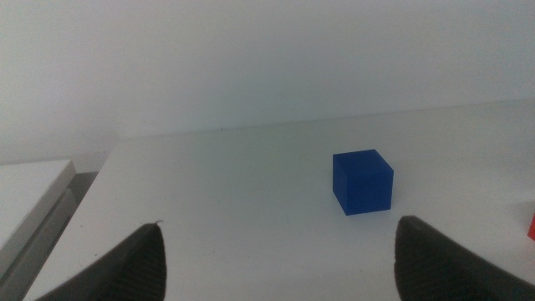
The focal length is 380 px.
In image terms, is the blue cube left of the end effector? Yes or no?
=> No
Report the distance the blue cube lies ahead of the fingertips along the gripper's heading. (in cm)
=> 25.2 cm
